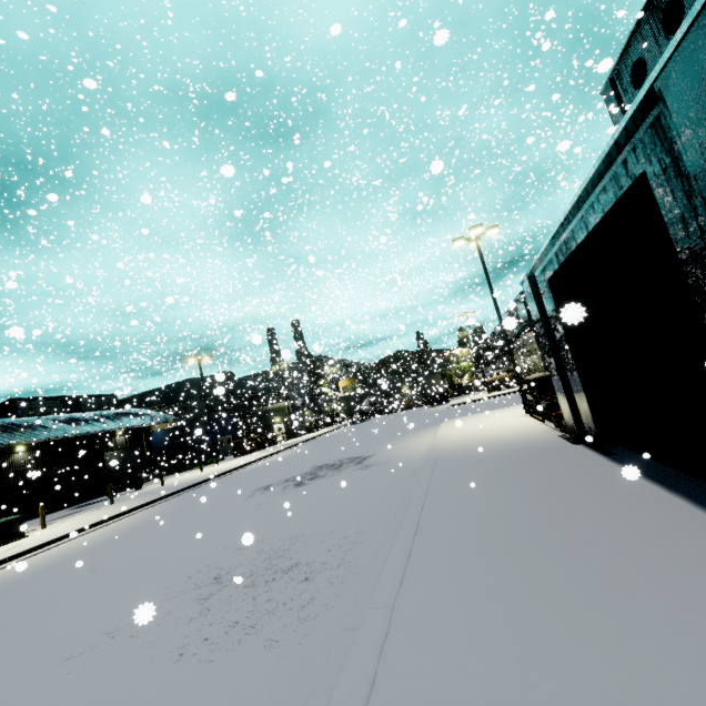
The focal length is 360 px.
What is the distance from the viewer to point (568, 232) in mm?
7207

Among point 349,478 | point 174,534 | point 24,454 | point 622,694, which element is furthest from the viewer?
point 24,454

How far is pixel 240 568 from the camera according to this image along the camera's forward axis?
285 inches

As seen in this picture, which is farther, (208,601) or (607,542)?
(208,601)

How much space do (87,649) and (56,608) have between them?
10.1 feet

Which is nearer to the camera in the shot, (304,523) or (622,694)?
(622,694)

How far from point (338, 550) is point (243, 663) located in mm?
2950

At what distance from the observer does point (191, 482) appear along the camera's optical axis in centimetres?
2338

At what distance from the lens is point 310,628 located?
4632 millimetres

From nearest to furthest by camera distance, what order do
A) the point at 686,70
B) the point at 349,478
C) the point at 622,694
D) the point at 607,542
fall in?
the point at 622,694 < the point at 686,70 < the point at 607,542 < the point at 349,478

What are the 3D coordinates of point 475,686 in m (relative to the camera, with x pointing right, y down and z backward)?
(0.99, 2.70, -2.87)

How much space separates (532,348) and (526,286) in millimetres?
39240

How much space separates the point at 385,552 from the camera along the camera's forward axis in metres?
6.20

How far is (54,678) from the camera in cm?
488

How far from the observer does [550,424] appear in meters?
13.4

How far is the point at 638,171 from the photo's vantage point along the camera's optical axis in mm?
4576

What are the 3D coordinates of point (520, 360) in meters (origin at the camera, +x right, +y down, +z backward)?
(26.50, 1.20, -56.42)

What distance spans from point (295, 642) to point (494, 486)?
507 cm

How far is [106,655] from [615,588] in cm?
676

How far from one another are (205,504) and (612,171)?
679 inches

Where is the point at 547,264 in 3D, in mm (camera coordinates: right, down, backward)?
(4924, -2221, -8994)

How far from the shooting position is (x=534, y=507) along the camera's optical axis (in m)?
6.10

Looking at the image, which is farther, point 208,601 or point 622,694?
point 208,601
